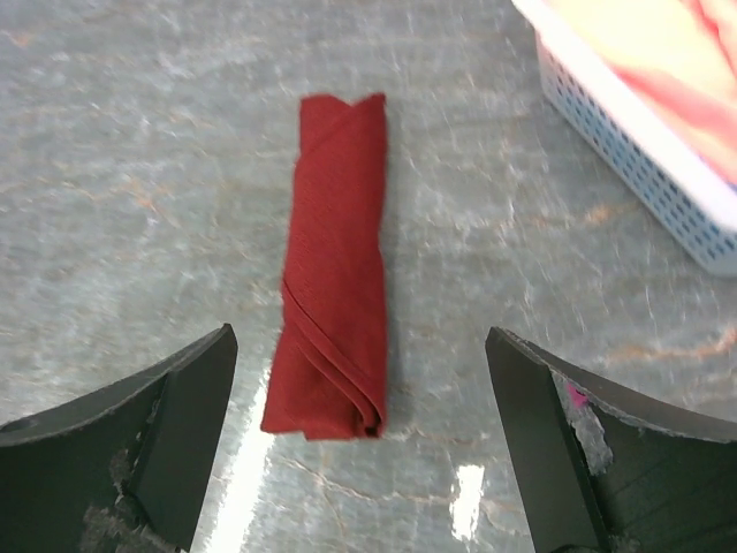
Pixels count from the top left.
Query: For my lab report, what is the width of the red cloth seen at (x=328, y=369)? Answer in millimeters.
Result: 66 mm or so.
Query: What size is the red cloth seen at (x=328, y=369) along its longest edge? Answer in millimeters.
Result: Best guess, 243 mm.
